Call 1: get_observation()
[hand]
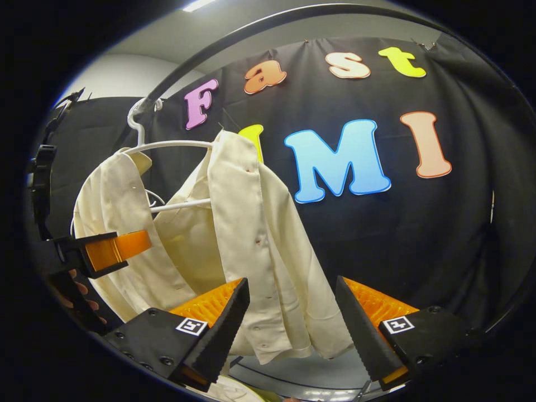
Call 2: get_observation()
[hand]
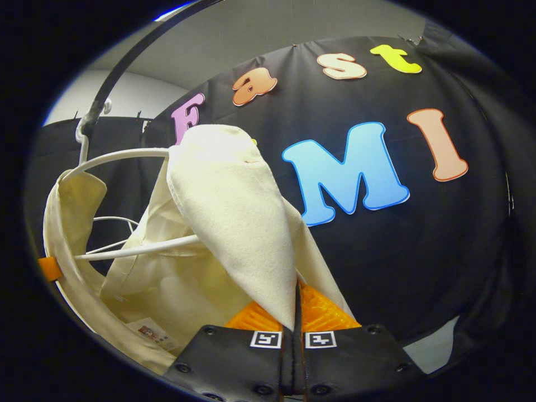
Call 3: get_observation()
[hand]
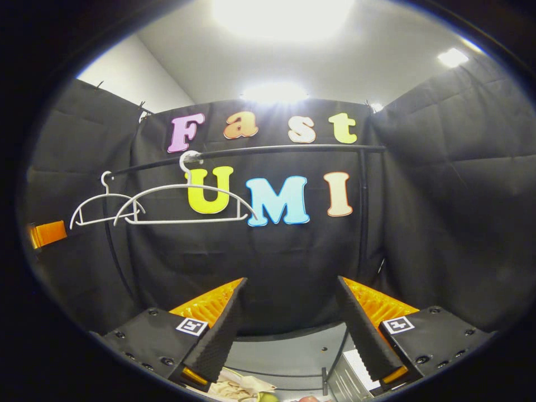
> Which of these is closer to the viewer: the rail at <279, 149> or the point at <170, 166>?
the rail at <279, 149>
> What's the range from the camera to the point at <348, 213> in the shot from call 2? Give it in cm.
47.9 cm
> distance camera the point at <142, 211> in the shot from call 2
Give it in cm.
86.2 cm
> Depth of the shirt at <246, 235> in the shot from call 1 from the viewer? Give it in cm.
19.8 cm
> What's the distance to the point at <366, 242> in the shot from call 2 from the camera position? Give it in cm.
46.0 cm
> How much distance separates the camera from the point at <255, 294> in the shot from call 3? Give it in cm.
95.2 cm
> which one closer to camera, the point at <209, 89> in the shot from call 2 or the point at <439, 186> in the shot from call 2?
the point at <439, 186> in the shot from call 2
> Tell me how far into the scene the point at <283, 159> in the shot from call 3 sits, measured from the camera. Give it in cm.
101.8 cm
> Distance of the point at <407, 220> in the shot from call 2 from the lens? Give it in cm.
40.4 cm
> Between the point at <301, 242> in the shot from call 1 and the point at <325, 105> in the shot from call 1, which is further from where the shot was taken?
the point at <325, 105> in the shot from call 1
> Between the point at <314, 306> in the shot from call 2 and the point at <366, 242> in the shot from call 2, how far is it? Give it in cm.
45.4 cm
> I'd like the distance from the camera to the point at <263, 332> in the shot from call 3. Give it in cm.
92.9 cm
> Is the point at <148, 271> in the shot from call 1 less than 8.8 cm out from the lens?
no
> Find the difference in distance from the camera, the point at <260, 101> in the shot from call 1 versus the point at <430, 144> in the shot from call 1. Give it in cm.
28.1 cm
